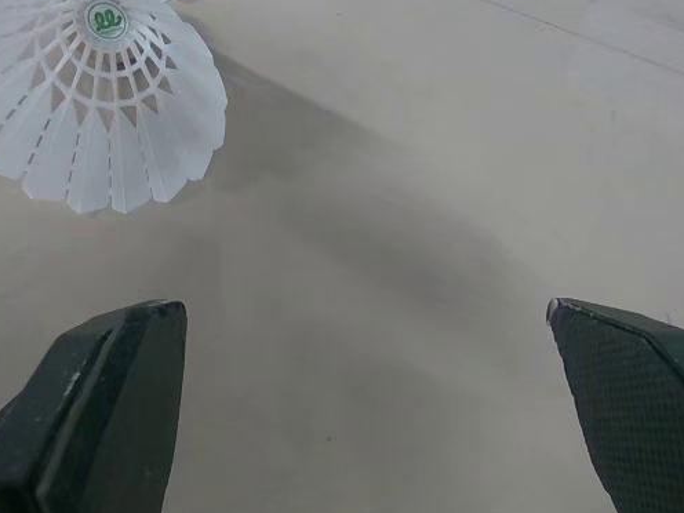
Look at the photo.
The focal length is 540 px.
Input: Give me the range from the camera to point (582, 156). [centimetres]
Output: Somewhere near 15.6 centimetres.
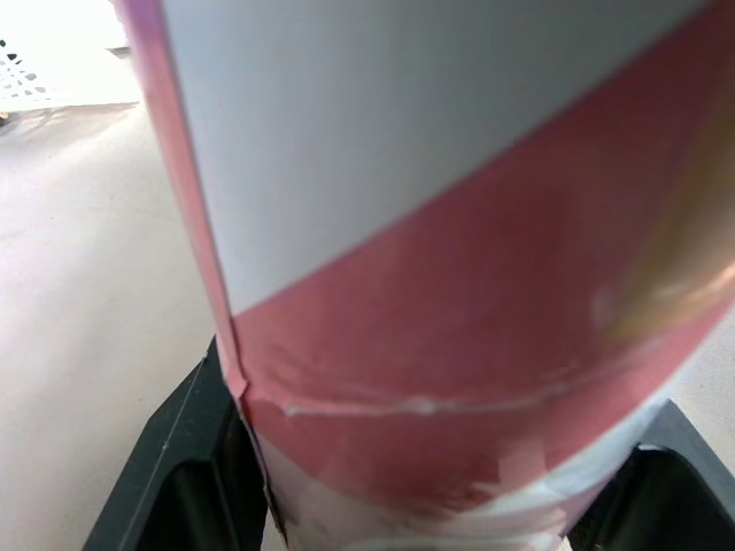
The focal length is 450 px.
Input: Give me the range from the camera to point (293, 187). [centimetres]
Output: Somewhere near 4.9 centimetres.
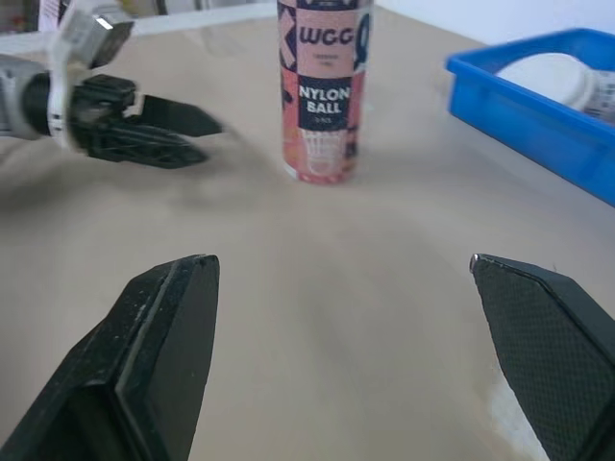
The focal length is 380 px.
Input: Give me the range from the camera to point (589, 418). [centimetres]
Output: Somewhere near 6.0 centimetres.
